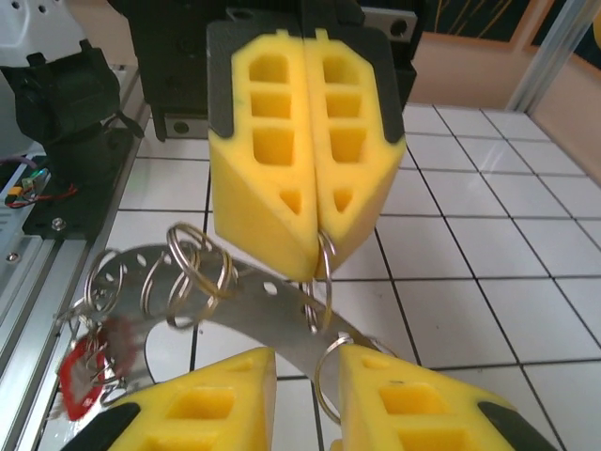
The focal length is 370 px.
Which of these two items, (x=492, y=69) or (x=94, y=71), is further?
(x=492, y=69)

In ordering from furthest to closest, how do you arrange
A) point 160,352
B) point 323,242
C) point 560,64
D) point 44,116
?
1. point 560,64
2. point 44,116
3. point 160,352
4. point 323,242

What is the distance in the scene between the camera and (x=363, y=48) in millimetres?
105

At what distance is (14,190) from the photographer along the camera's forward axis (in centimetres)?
39.7

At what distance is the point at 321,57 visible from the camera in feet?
0.330

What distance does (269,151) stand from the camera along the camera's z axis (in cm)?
9.4

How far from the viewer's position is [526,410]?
0.317 m

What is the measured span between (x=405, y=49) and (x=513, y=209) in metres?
0.455

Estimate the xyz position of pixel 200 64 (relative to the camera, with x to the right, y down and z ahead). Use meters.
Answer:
(-0.034, -0.056, 0.126)

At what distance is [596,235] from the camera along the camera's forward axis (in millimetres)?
497

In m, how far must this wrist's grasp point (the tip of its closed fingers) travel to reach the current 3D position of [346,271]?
0.308

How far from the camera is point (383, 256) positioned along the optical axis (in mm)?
420

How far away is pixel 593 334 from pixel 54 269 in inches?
21.51

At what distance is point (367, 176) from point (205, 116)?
85 mm

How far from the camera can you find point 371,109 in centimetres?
9.7

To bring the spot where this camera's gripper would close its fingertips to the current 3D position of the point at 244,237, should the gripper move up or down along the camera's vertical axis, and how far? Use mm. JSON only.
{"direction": "up", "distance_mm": 32}

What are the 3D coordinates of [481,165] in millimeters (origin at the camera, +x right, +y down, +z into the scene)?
(284, -100, 579)

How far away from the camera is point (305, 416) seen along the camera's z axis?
11.43 inches

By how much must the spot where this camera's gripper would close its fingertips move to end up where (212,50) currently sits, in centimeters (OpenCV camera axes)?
(-2.5, -8.1, 0.3)

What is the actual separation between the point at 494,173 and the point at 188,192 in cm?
45.6

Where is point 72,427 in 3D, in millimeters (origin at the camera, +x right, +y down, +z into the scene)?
(-164, 143, 264)

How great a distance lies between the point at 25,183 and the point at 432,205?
490 millimetres

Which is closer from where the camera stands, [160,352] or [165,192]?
[160,352]

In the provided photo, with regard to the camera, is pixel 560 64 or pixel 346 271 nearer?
pixel 346 271

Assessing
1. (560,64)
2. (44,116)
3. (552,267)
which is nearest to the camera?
(44,116)

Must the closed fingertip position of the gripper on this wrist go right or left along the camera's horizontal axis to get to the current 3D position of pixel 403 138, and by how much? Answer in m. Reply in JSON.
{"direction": "right", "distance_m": 0.025}

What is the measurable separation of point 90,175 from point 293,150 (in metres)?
0.398
